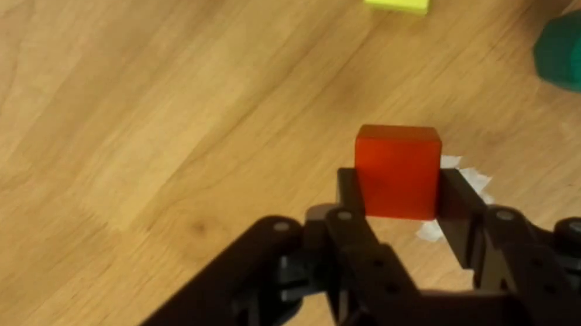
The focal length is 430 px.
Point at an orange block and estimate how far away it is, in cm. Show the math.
Pixel: (397, 150)
Edges: (356, 169), (438, 174)
Size in the image = sqrt((438 - 356)^2 + (174 - 169)^2) = 82 px
True size ≈ 3.2 cm
Distance from the camera = focal length * true size / size in the image = 430 * 3.2 / 82 = 16.8 cm
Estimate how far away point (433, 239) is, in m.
0.247
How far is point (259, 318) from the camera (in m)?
0.104
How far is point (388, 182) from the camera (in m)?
0.171
